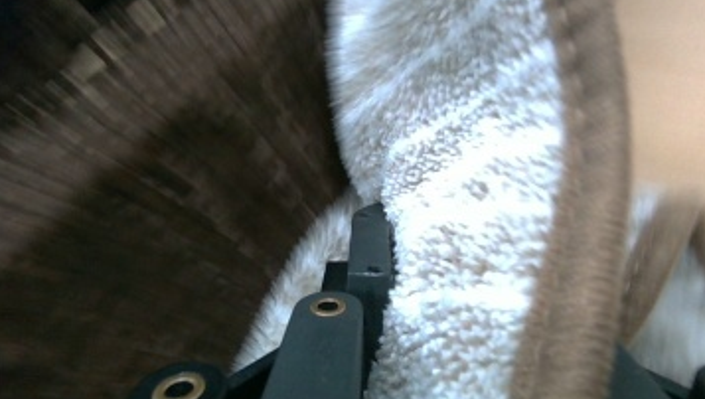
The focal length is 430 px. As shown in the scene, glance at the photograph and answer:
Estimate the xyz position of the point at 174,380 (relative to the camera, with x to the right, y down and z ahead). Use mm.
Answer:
(-25, 26, 62)

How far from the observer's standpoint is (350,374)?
0.058m

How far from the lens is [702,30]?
0.203 meters

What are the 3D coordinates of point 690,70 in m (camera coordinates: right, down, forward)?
(0.158, -0.061, 0.191)

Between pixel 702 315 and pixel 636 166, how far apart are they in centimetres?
7.0

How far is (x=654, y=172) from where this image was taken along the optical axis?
166mm

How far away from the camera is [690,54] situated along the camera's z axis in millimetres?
197

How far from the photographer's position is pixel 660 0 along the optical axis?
0.227m

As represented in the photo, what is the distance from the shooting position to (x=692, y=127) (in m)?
0.173

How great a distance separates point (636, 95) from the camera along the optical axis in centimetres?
19.4

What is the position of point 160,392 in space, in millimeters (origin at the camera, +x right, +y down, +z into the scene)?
(-26, 26, 60)

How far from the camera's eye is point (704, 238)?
14.5 cm

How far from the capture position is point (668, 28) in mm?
212

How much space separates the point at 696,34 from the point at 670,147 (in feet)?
0.253
